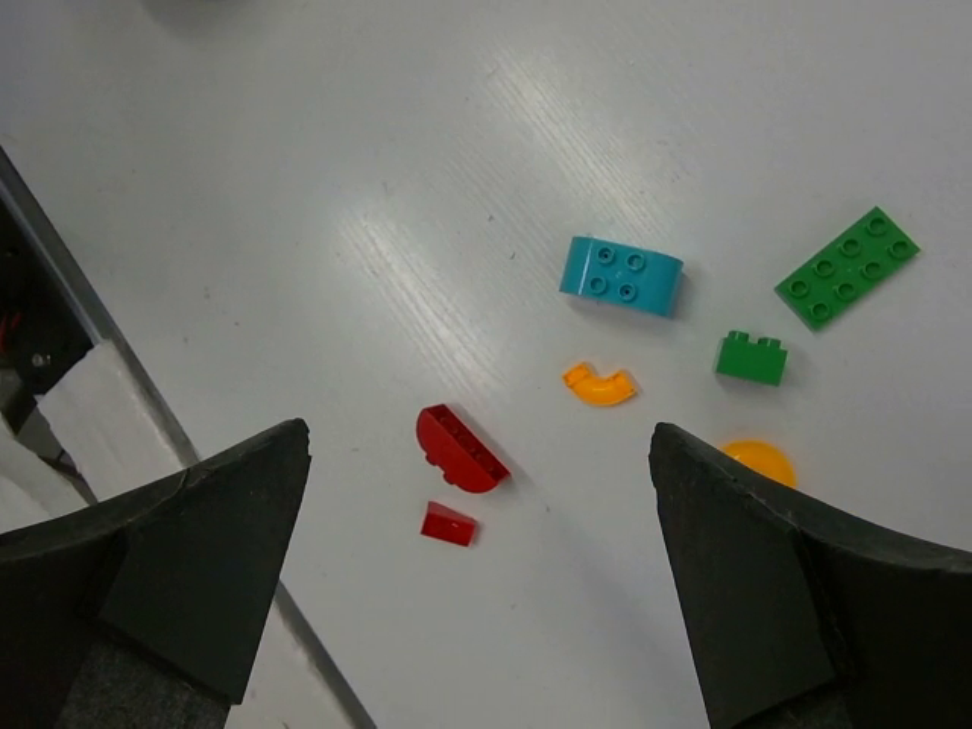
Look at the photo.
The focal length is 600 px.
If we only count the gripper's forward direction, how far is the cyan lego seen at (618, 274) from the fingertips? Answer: 156 millimetres
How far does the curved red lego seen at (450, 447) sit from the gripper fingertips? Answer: 208 millimetres
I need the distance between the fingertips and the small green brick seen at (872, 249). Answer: 267 millimetres
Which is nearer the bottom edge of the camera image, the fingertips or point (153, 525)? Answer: Point (153, 525)
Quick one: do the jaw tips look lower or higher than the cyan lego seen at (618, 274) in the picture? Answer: Lower
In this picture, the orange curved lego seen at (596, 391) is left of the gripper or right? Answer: Right
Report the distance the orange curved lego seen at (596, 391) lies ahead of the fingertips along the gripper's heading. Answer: 131 millimetres
